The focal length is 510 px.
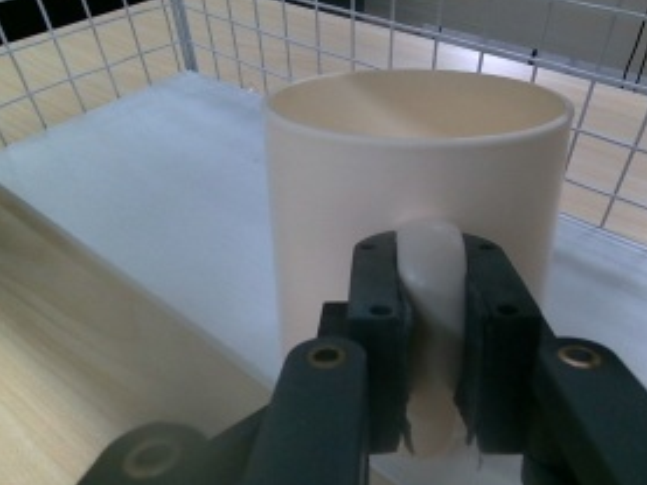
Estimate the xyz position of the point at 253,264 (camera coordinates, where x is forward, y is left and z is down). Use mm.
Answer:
(229, 30, 10)

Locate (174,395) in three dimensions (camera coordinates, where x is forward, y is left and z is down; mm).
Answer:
(201, 57, 59)

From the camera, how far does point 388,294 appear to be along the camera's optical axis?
7.9 centimetres

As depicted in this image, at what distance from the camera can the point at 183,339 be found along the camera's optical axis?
0.222m

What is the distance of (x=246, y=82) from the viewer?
0.407 meters

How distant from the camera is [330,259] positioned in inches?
4.99

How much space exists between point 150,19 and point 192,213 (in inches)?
13.89

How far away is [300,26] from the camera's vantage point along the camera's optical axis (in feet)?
1.630

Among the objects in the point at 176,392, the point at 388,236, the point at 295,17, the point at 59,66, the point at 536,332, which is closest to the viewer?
the point at 536,332

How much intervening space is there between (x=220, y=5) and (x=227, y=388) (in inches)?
18.57

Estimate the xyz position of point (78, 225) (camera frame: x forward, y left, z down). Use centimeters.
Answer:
(25.8, 11.7, -0.8)

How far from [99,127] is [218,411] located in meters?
0.218

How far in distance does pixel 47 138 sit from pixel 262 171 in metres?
0.139

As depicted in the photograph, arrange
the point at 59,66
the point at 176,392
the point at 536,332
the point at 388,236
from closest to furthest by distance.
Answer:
the point at 536,332 < the point at 388,236 < the point at 176,392 < the point at 59,66

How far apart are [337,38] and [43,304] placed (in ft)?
1.141

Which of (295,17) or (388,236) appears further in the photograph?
(295,17)

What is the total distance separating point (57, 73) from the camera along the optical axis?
0.435m

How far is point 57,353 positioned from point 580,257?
0.229 m

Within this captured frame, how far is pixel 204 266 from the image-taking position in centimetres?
23.0

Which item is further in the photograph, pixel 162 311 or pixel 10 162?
pixel 10 162

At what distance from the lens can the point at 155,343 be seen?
22.1 cm

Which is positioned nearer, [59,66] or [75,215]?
[75,215]

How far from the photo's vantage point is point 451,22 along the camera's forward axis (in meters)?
1.979
